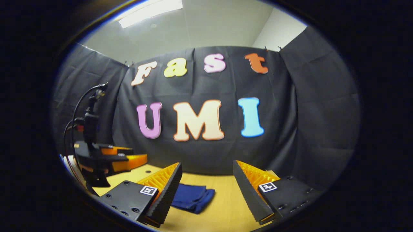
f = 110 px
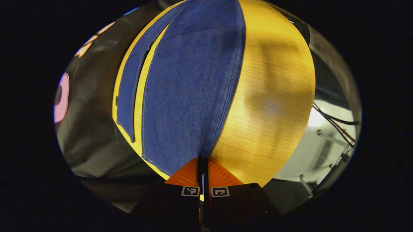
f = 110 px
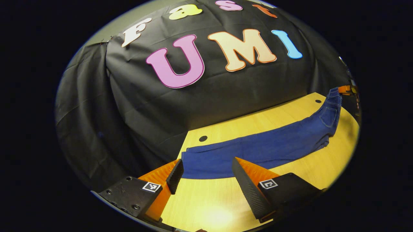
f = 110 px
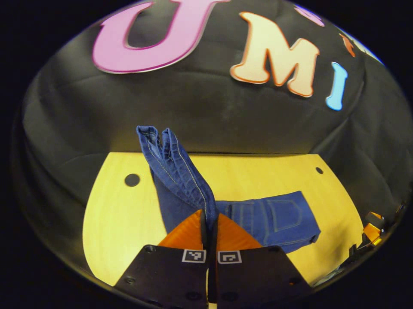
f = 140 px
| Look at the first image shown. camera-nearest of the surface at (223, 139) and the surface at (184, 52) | surface at (223, 139) |
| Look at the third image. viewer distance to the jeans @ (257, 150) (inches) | 13.9 |
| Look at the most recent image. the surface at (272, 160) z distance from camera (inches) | 20.9 |
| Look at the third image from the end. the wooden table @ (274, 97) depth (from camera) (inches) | 3.8 |
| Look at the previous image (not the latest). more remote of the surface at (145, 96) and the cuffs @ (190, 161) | surface at (145, 96) |
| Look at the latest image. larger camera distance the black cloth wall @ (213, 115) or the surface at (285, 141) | surface at (285, 141) |
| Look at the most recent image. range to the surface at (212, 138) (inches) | 17.2 |
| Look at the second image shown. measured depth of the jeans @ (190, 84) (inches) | 5.5 |
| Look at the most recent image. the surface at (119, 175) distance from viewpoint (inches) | 14.9 |
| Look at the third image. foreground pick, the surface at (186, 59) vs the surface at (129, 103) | surface at (186, 59) |
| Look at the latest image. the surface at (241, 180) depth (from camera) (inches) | 17.2 |
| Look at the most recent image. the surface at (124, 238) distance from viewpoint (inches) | 9.1 |
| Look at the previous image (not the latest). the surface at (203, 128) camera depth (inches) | 26.4 |
